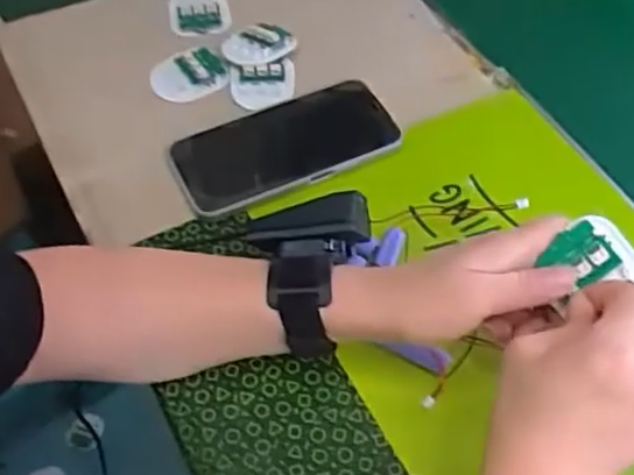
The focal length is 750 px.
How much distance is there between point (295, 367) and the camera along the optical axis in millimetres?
449

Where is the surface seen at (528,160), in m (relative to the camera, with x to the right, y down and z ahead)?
(0.152, -0.056, 0.538)

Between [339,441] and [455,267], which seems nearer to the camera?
[455,267]

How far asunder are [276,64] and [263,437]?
29.1 cm

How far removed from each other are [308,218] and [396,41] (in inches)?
10.97

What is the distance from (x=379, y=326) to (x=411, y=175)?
170 mm

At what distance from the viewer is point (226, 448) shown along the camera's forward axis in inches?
16.53

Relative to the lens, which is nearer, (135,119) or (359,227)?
(359,227)

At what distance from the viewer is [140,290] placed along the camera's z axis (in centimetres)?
42.5

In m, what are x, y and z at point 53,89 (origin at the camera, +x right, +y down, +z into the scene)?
(-0.199, -0.112, 0.567)

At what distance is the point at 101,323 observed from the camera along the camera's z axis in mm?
423

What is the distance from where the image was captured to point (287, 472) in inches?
16.28

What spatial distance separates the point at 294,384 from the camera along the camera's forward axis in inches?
17.41

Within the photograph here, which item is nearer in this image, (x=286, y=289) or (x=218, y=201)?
(x=286, y=289)

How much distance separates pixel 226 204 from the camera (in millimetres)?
501

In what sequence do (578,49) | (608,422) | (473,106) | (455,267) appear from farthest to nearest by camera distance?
(578,49) > (473,106) > (455,267) > (608,422)

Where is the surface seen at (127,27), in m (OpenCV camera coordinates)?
(-0.154, -0.171, 0.611)

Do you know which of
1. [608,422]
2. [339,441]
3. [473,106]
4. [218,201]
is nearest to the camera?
[608,422]

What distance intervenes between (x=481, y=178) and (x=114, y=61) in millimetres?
295

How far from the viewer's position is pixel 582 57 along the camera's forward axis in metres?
1.056

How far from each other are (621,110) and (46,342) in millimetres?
892

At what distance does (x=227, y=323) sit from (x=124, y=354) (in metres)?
0.066

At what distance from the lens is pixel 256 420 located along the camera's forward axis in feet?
1.409
